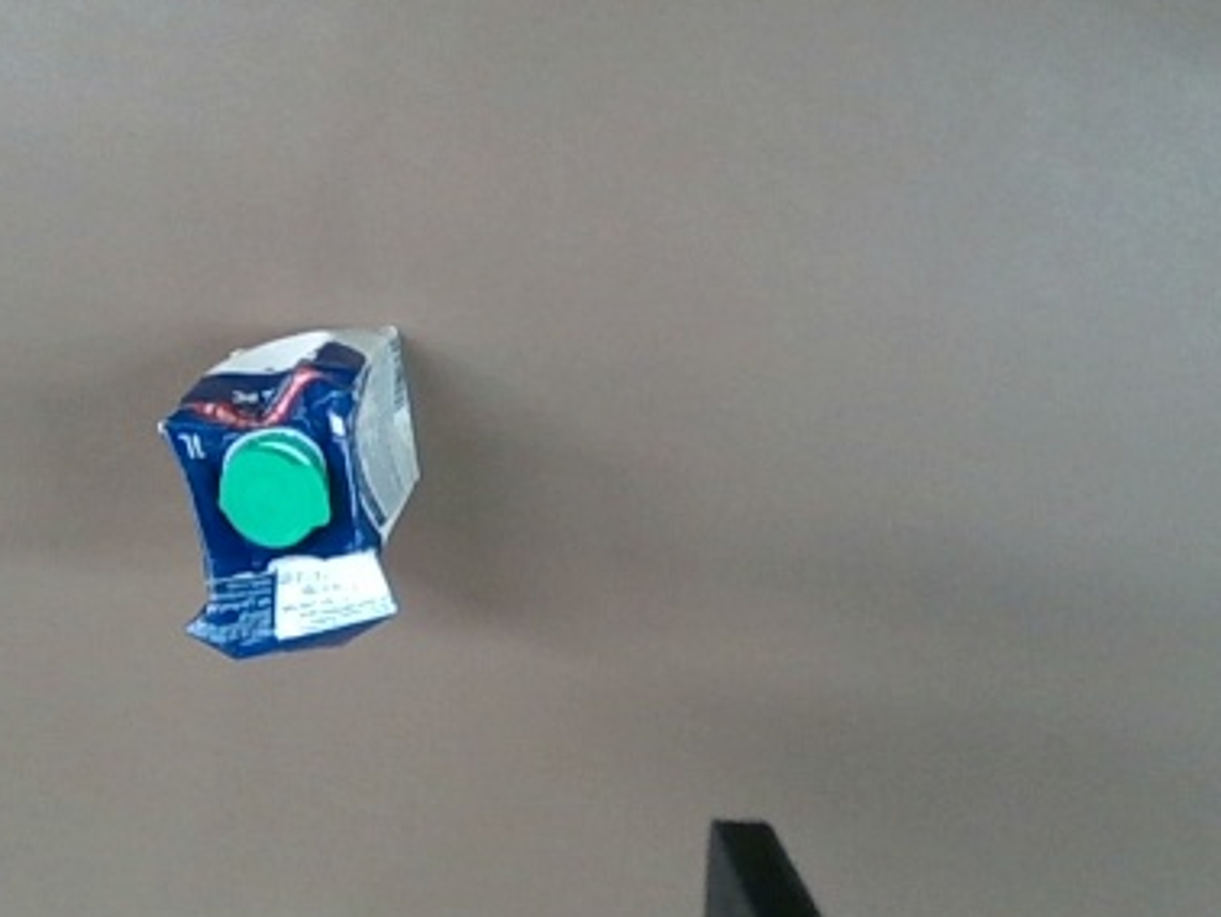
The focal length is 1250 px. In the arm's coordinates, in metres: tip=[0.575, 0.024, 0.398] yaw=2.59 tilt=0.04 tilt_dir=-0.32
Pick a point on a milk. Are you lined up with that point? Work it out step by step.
Milk: at (295, 498)
Spot straight below the gripper: (436, 417)
Offset right in the picture ≈ -0.036 m
Offset up in the picture ≈ 0.005 m (measured in the arm's xy plane; from this camera angle, the point appears below the landing spot)
Picture right, in the arm's axes = (cos(yaw), sin(yaw)) = (cos(2.59), sin(2.59)) = (-0.852, 0.524)
Picture up, in the arm's axes = (-sin(yaw), cos(yaw)) = (-0.524, -0.852)
Move = offset right × picture right + offset up × picture up = -0.036 × (-0.852, 0.524) + 0.005 × (-0.524, -0.852) = (0.028, -0.023) m
New position = tip + move = (0.575, 0.024) + (0.028, -0.023) = (0.603, 0.001) m
Length of the move = √(0.028² + (-0.023)²) = 0.036 m
Lined up (within 0.02 m)? 0.036 ≥ 0.02, so no
